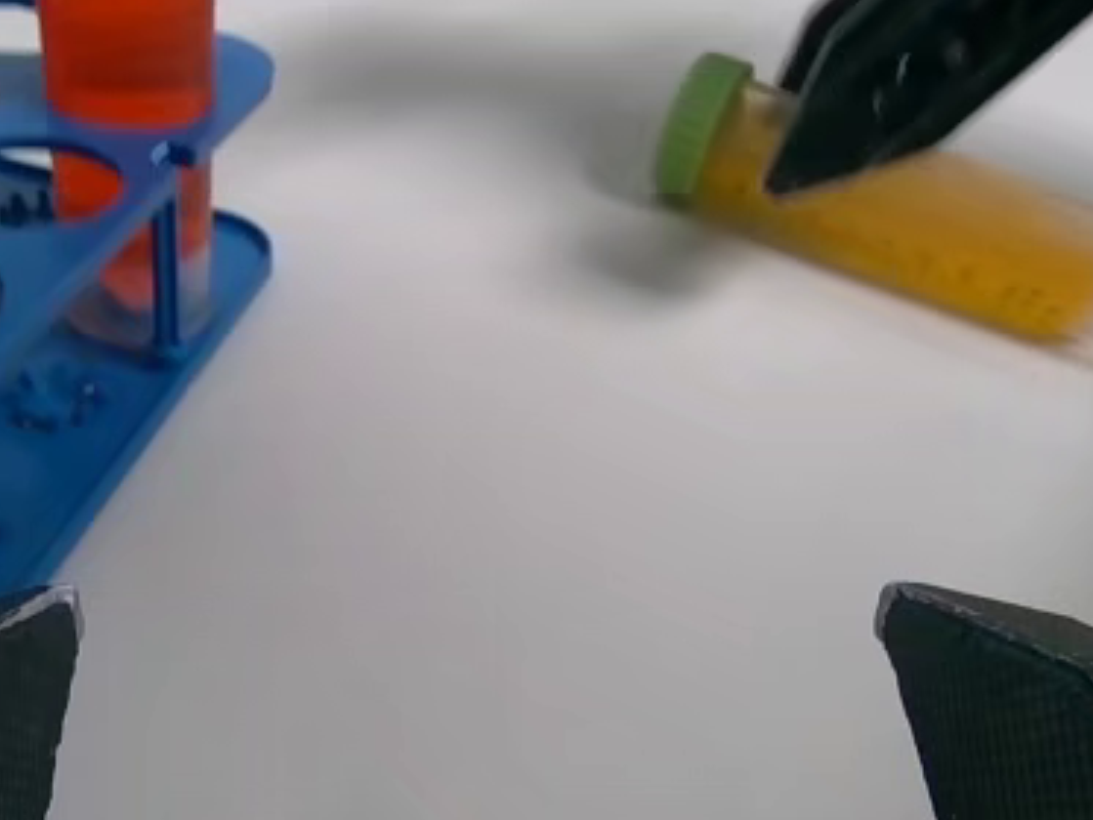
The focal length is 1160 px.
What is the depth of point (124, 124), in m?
0.186
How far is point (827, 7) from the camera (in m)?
0.239
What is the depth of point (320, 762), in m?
0.153
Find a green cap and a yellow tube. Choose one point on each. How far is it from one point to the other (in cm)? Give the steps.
Green cap: pixel (716, 80), depth ≈ 26.1 cm
Yellow tube: pixel (945, 229), depth ≈ 25.1 cm
Gap in the image plane ≈ 6.0 cm
Depth gap = 26.1 - 25.1 = 1.0 cm
Total distance = √(gap in the image plane² + depth gap²) = √(6.0² + 1.0²) = 6.1 cm
